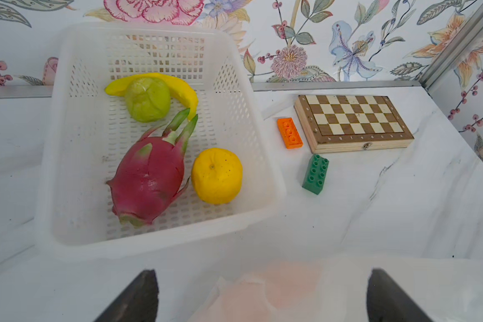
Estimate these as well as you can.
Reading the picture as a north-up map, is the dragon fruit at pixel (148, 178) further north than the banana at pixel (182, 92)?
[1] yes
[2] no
[2] no
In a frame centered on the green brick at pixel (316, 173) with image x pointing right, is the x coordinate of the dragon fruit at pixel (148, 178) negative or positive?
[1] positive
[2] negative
[2] negative
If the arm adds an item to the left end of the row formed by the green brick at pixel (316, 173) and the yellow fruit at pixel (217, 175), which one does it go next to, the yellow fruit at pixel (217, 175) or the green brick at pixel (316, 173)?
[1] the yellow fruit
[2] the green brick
[1] the yellow fruit
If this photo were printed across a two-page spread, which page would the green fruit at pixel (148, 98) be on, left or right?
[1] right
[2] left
[2] left
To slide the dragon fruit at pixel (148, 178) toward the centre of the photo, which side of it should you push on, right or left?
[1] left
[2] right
[1] left
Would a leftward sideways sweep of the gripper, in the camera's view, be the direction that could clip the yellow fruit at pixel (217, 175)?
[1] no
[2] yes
[2] yes
